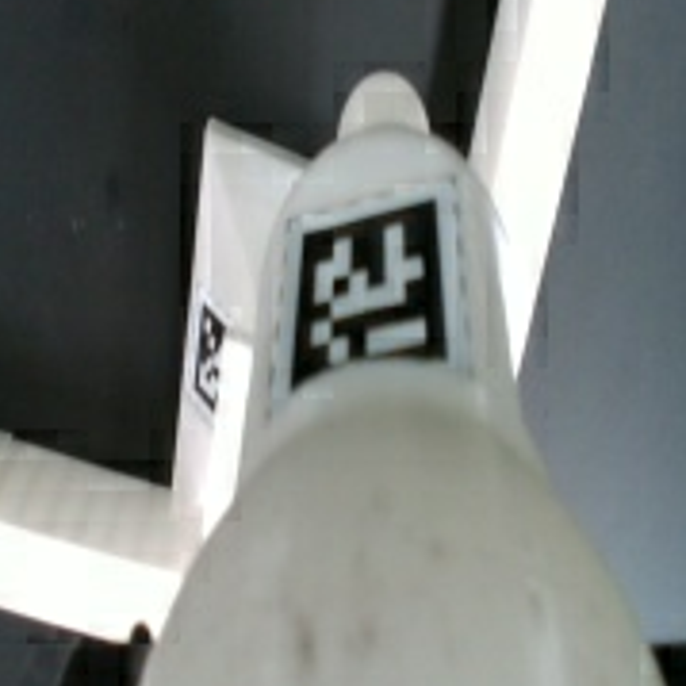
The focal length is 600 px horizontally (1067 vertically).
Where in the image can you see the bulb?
(385, 515)

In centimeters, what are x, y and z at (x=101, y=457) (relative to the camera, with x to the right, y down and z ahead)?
(-9.4, 2.5, 23.6)

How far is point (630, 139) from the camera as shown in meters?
0.221

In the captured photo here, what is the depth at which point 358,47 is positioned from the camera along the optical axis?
207mm

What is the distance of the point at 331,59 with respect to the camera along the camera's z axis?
207 mm

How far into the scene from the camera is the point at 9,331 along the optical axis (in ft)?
0.728

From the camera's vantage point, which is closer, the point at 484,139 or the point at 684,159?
the point at 484,139

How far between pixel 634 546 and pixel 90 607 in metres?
0.220

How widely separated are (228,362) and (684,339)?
184 mm

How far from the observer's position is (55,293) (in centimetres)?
22.0

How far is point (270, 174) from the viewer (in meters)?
0.199

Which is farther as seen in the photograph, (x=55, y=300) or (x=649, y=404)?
(x=649, y=404)

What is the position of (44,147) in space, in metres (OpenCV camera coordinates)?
(-0.102, -0.038, 0.208)

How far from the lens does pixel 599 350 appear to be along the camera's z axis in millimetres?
239

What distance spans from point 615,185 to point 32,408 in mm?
222

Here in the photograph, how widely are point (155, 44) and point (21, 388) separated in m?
0.091

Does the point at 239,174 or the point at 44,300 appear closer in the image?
the point at 239,174

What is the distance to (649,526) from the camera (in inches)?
10.26
